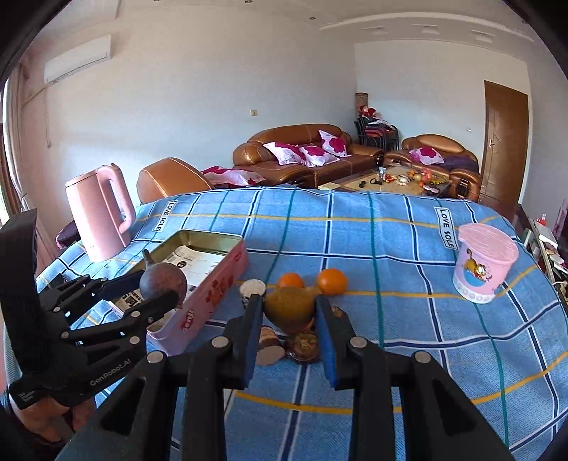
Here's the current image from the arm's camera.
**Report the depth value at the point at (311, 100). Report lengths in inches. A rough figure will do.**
114 in

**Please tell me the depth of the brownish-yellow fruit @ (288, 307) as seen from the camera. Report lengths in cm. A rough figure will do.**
11 cm

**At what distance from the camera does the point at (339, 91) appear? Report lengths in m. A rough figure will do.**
3.16 m

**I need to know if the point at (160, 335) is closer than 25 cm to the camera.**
yes

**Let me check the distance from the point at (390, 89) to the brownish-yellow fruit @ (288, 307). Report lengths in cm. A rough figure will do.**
452 cm

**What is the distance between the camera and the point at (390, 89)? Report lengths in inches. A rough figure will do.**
116 in

